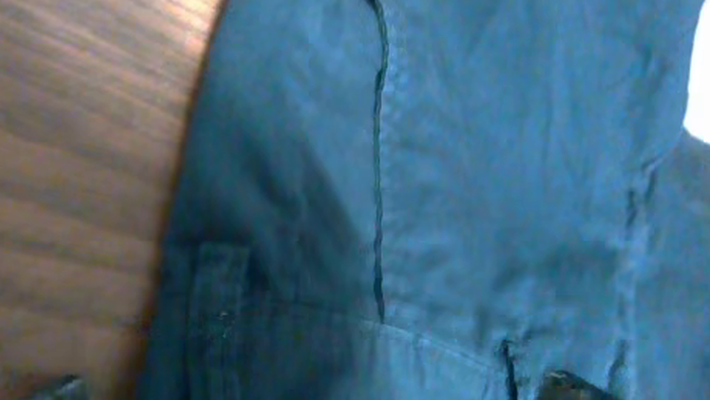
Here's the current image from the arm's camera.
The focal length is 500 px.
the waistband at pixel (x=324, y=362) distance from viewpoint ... 0.14 m
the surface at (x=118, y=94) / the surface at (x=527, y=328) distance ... 0.20 m
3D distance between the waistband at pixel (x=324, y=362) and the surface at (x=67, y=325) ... 0.07 m
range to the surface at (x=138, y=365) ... 0.10 m
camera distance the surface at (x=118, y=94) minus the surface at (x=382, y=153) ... -0.07 m
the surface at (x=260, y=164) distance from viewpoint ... 0.14 m
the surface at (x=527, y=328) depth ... 0.23 m
